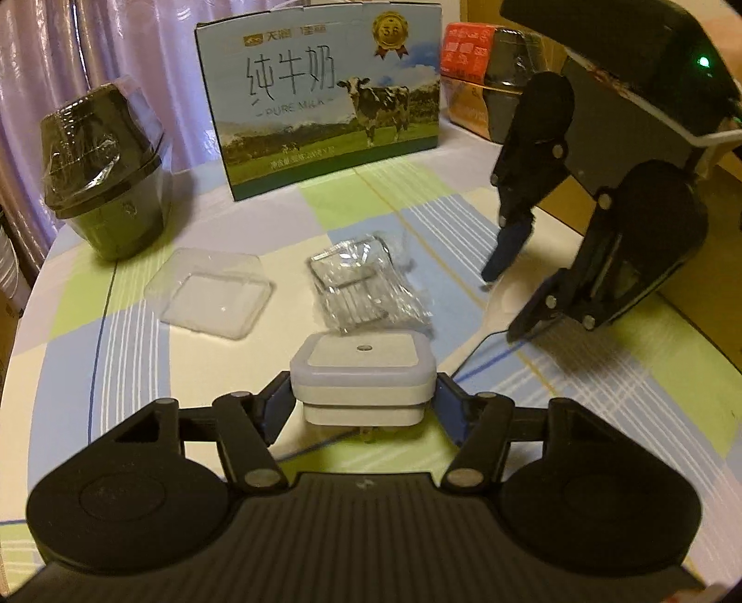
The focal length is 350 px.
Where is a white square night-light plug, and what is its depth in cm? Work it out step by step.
Position in the image: (362, 371)
Edge pixels: (290, 381), (436, 377)
Size in pixels = √((436 - 290)² + (381 - 377)²) = 146 px
Actual size ≈ 5.6 cm
Depth = focal length · actual size / size in pixels = 350 · 5.6 / 146 = 13.4 cm
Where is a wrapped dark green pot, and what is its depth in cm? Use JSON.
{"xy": [102, 172], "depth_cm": 21.8}
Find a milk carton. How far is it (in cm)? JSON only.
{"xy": [320, 93], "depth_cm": 31.4}
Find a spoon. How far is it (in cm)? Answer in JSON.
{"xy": [482, 330], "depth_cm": 21.6}
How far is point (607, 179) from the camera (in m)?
0.121
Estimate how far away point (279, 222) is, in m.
0.316
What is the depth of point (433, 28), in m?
0.306
